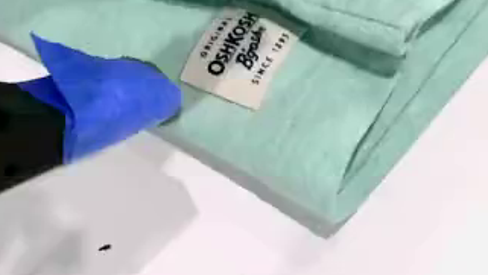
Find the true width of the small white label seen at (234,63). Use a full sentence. Side to side, the width of the small white label seen at (234,63) is about 0.7 inches.
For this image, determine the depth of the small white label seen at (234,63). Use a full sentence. The camera sees the small white label seen at (234,63) at a depth of 5.9 inches.
